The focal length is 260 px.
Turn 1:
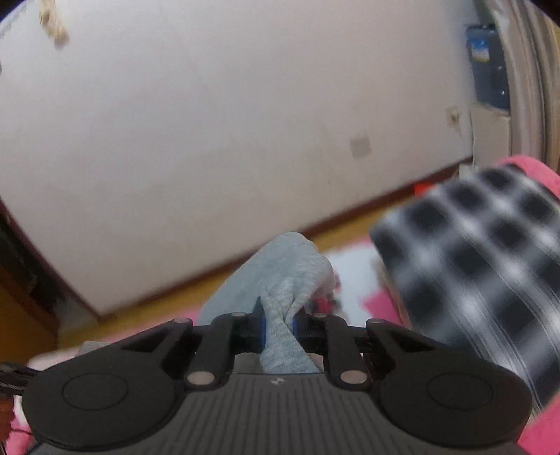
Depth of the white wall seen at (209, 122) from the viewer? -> I'd say 0.812m.
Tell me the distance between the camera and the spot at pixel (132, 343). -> I'd estimate 0.067m.
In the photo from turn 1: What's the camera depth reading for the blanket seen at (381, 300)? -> About 0.251m from the camera.
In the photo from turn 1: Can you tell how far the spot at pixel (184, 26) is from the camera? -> That's 0.585m.
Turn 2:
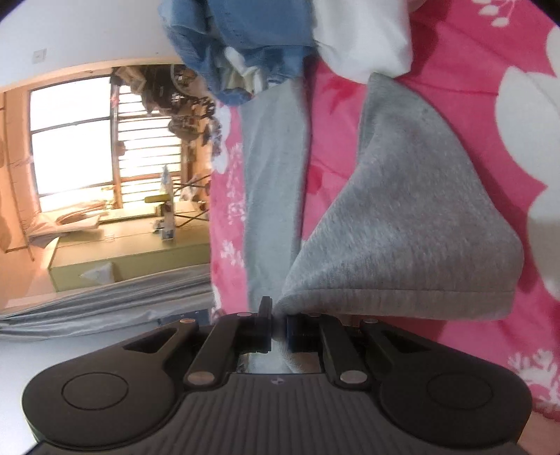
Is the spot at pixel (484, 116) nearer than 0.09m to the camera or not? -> No.
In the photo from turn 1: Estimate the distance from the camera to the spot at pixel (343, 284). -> It's about 0.290m away.
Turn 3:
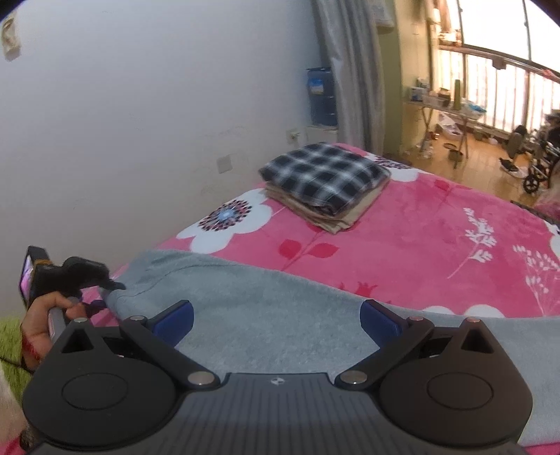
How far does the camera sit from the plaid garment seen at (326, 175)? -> Roughly 0.554m from the viewpoint.
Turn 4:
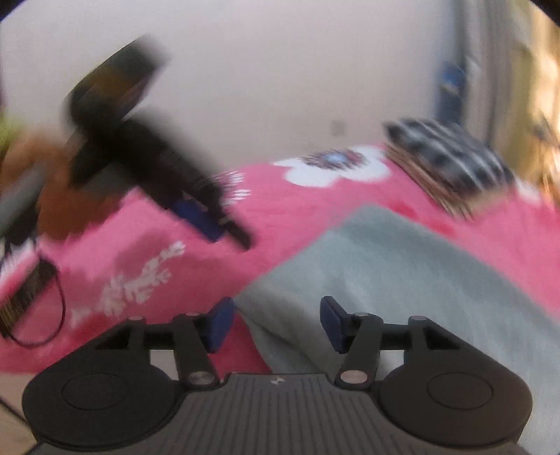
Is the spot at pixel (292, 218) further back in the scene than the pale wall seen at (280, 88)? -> No.
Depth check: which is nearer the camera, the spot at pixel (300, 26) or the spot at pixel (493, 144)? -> The spot at pixel (300, 26) is nearer the lens.
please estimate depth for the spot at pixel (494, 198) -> The camera is 0.353m from the spot at pixel (494, 198).
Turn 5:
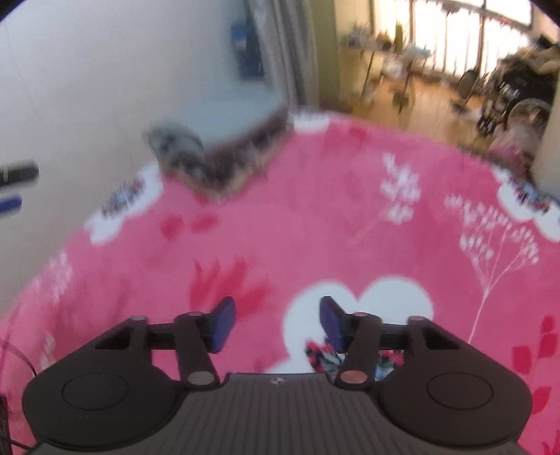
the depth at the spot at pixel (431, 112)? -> About 1.580m from the camera.
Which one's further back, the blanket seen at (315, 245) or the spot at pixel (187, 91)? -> It's the spot at pixel (187, 91).
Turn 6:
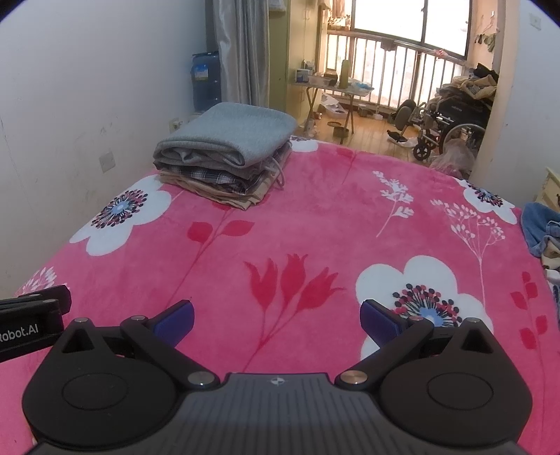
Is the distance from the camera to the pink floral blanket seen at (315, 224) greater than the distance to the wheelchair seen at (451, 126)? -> No.
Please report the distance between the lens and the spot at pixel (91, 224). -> The depth is 0.430m.
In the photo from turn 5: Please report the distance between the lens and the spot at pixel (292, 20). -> I'd estimate 1.036m.
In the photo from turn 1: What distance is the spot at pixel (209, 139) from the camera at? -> I'd estimate 0.848m.
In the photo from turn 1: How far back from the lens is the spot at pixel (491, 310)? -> Looks like 0.131m.
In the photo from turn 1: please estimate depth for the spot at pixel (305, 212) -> 1.074m, roughly.
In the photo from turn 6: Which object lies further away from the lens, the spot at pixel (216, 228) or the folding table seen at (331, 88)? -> It would be the folding table seen at (331, 88).
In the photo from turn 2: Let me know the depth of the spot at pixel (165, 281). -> It's 1.725m away.
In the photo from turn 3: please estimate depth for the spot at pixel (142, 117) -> Approximately 0.967m.
